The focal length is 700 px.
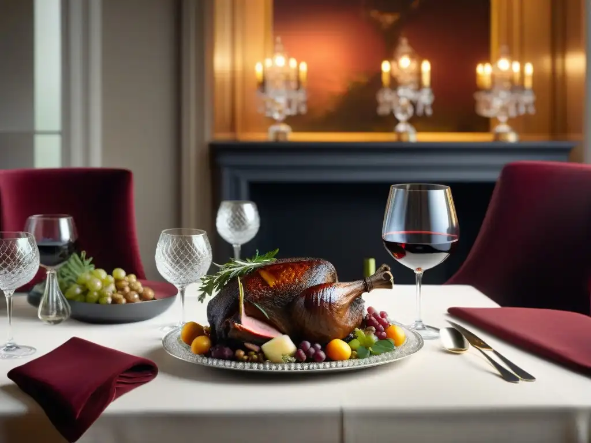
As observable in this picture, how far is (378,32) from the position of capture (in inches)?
146

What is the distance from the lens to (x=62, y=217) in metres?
1.25

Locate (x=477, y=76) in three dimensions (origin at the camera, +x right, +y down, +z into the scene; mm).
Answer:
(967, -773, 3729)

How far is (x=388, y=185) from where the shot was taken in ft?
12.1

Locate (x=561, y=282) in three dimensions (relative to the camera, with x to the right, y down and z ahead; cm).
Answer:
(71, 16, 187)

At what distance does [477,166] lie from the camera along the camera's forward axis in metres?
3.45

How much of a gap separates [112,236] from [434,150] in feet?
6.05

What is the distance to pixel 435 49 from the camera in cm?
372

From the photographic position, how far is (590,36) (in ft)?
10.9

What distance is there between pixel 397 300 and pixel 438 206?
1.29 ft

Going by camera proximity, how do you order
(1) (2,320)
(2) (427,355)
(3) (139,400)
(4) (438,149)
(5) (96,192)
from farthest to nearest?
(4) (438,149)
(5) (96,192)
(1) (2,320)
(2) (427,355)
(3) (139,400)

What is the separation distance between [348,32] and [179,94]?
0.95 meters

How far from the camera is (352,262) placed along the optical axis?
376 centimetres

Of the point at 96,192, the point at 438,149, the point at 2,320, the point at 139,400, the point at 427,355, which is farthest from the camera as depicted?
the point at 438,149

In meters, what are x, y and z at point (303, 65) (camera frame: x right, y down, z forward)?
(0.04, -0.80, 3.58)

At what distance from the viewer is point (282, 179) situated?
3.45 meters

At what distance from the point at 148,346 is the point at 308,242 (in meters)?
2.74

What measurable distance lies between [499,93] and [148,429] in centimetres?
318

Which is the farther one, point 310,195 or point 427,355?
point 310,195

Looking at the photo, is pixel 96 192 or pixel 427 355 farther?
pixel 96 192

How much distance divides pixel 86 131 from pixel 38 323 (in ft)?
8.20

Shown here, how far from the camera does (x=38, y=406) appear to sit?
2.59 ft

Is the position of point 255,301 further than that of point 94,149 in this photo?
No
